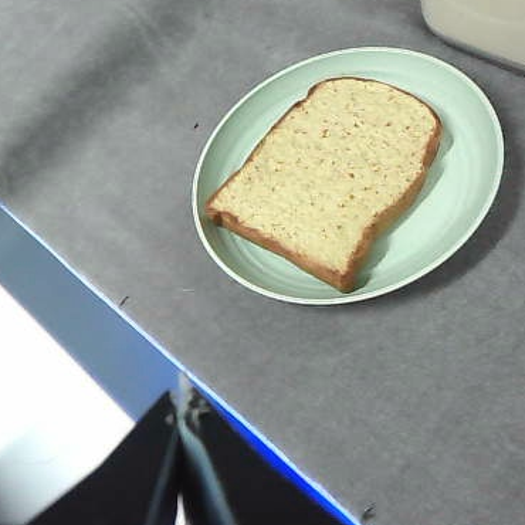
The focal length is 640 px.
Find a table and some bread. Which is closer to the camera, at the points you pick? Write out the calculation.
Table: pixel (71, 102), depth ≈ 58.6 cm
Bread: pixel (332, 175), depth ≈ 41.9 cm
Comparison: 41.9 < 58.6
Closer: bread
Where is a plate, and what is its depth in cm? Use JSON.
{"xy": [457, 214], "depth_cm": 39.3}
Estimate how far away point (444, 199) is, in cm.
40.5
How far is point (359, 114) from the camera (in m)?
0.433
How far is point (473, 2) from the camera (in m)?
0.394
